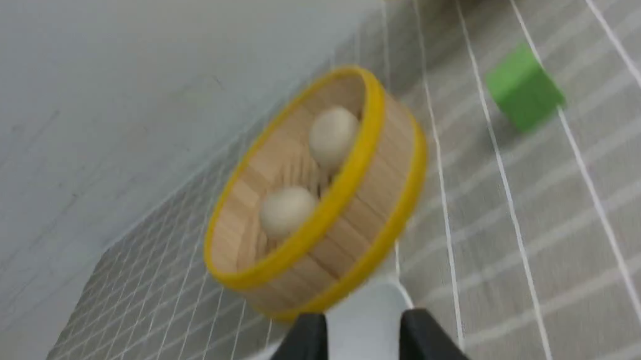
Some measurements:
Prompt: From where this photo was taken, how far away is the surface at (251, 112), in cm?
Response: I'd say 75.6 centimeters.

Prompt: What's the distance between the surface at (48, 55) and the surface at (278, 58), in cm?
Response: Roughly 28.4 centimeters in a straight line.

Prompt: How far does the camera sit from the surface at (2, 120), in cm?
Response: That's 77.0 centimeters.

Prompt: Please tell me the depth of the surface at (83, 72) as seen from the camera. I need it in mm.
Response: Around 726 millimeters.

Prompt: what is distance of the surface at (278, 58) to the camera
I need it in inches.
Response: 28.0 inches or so.

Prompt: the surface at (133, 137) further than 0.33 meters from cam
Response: yes

